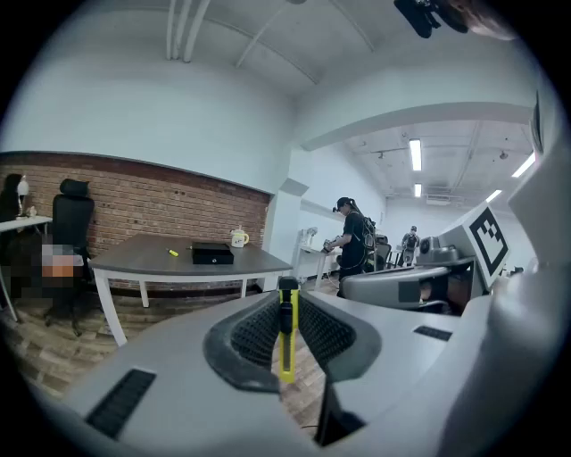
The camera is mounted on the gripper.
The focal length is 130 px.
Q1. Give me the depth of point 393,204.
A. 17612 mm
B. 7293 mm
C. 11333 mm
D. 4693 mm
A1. D.

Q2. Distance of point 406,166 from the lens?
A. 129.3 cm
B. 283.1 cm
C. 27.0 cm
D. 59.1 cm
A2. B.

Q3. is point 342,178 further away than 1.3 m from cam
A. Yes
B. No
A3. A.

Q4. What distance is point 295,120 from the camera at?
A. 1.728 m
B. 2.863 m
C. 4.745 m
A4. A.

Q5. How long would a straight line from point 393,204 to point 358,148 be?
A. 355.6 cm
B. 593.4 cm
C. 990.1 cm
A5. A.

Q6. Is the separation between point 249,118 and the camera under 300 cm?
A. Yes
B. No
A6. A.

